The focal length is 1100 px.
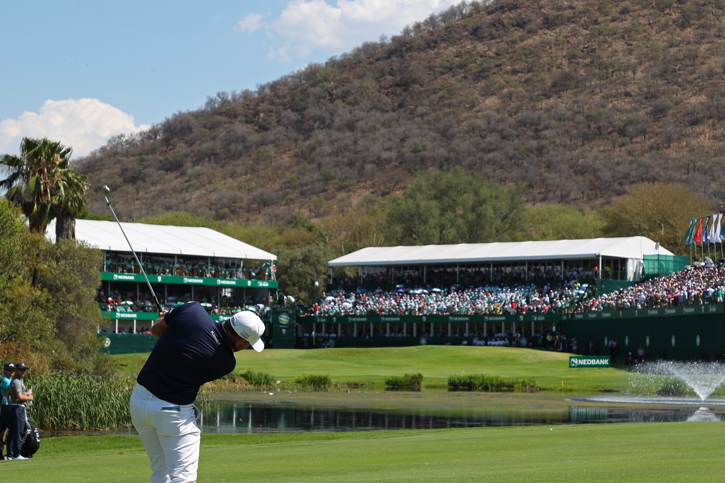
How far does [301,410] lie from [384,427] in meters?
7.50

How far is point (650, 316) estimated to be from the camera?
208 feet

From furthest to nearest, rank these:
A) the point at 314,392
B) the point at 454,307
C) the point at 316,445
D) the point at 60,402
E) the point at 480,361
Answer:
the point at 454,307 > the point at 480,361 > the point at 314,392 > the point at 60,402 > the point at 316,445

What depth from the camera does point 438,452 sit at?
58.4ft

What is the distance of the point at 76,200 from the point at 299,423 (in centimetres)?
1781

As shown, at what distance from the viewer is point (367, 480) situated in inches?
523

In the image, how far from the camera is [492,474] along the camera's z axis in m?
13.4

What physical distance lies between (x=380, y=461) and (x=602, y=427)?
27.7 ft

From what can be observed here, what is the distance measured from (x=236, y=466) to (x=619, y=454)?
562cm

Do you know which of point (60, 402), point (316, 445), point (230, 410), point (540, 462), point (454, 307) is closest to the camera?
point (540, 462)

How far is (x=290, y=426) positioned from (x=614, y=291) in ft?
154

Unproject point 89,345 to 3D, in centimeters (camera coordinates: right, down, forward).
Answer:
(-1037, 395, 4233)

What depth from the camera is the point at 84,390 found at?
102 feet

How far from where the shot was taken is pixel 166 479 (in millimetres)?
7798

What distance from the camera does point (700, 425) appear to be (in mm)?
22571

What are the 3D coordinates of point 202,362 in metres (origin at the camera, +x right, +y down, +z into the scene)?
(-1.12, 0.85, 7.79)

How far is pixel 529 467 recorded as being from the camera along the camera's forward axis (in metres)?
14.4

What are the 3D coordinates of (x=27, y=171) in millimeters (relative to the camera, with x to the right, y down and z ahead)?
(-13521, -2820, 45264)

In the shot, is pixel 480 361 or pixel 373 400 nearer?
pixel 373 400

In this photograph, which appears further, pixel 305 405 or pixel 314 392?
pixel 314 392

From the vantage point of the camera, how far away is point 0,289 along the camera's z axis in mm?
36988

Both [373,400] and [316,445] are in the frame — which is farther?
[373,400]

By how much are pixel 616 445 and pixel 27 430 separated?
1026 cm
